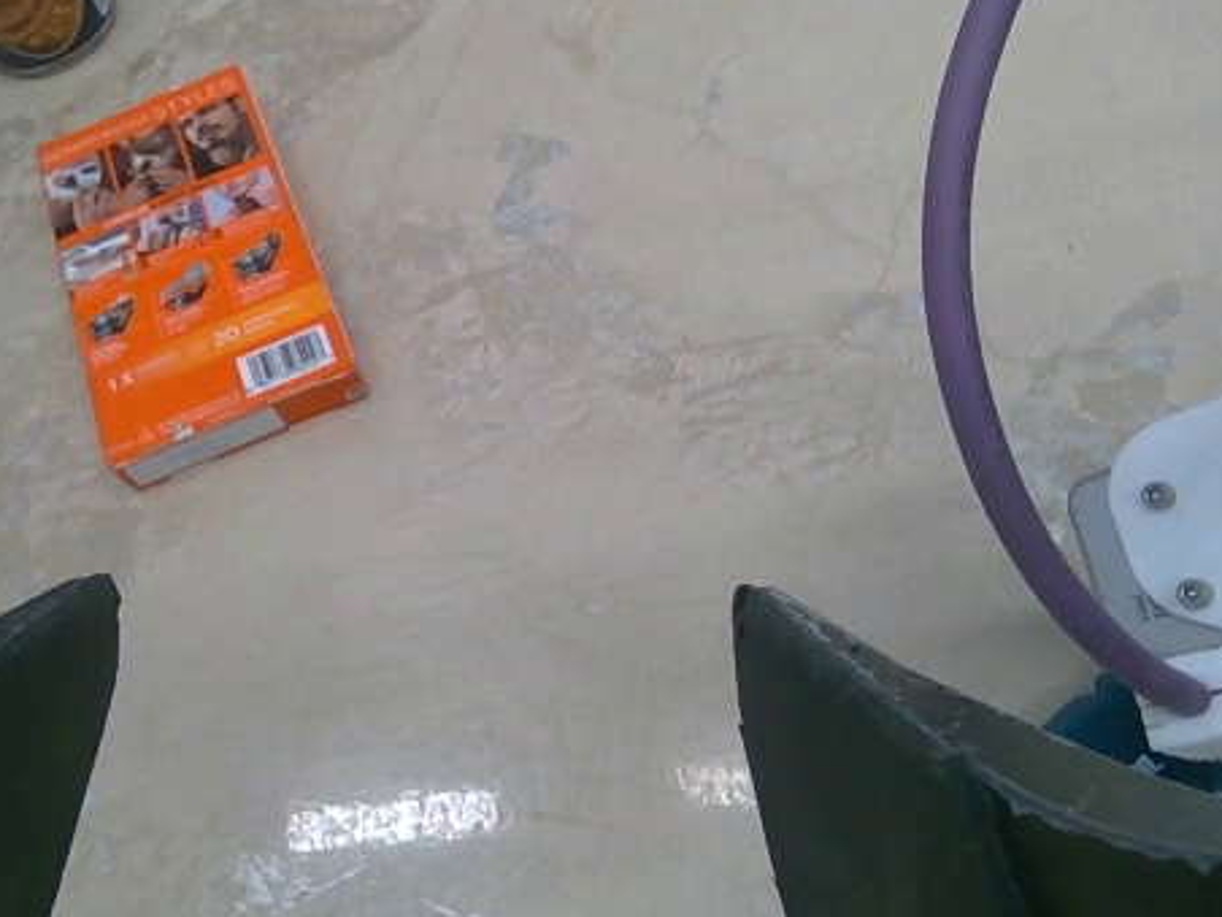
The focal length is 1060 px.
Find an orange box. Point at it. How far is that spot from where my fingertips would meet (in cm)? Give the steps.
Where the fingertips would meet: at (421, 605), depth: about 14.8 cm
Orange box: at (212, 342), depth: about 40.2 cm
Forward = object depth - fingertip depth = 40.2 - 14.8 = 25.4 cm
Right of the fingertips: about -9.4 cm
Down from the fingertips: about -5.8 cm
Straight-line distance = sqrt(forward^2 + right^2 + down^2) = sqrt(25.4^2 + (-9.4)^2 + (-5.8)^2) = 27.7 cm
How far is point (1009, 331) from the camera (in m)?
0.377
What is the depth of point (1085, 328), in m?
0.373
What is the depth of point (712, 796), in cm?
32.4
